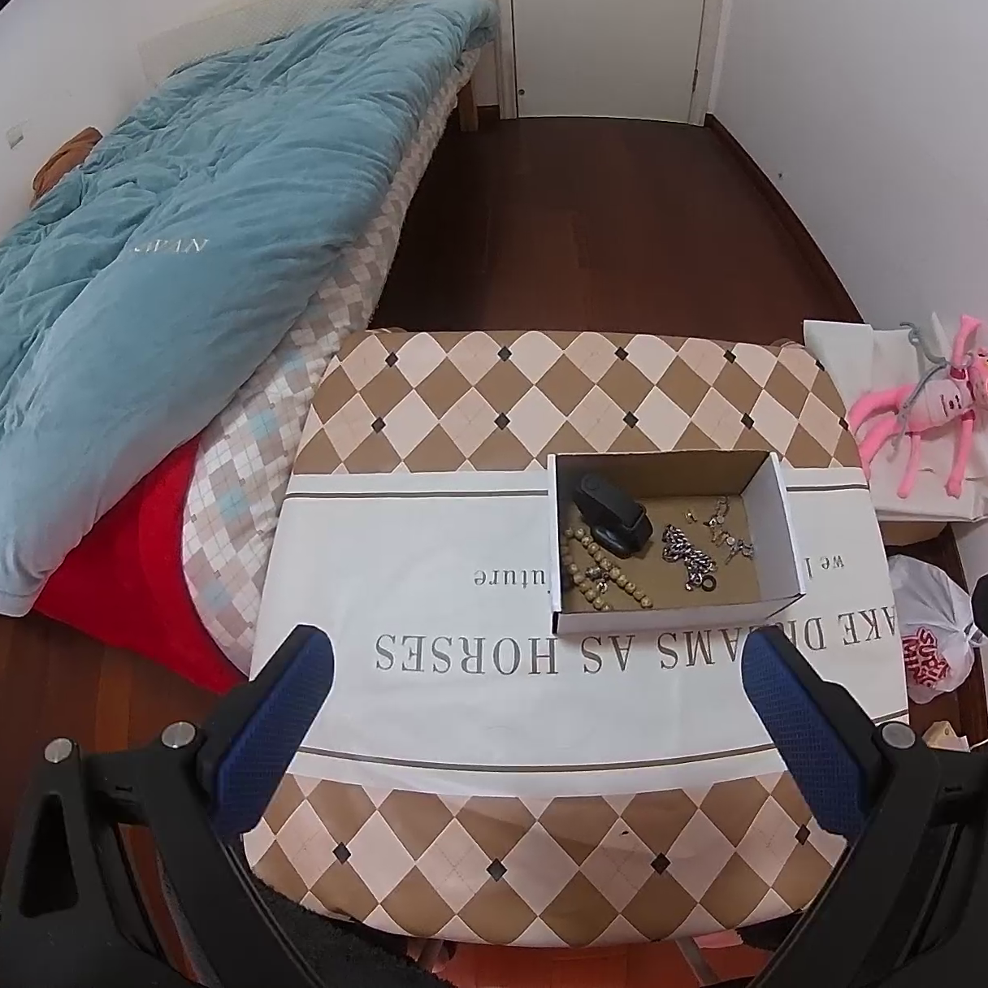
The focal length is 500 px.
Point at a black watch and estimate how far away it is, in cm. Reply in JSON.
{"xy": [612, 517], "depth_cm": 37.3}
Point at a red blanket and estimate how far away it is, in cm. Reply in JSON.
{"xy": [124, 580], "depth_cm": 35.8}
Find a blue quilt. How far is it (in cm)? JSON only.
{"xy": [148, 272], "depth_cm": 35.0}
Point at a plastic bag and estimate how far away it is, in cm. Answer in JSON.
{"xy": [932, 630], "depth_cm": 61.1}
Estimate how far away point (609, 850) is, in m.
0.292
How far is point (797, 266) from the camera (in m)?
1.288
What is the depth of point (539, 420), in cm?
46.8
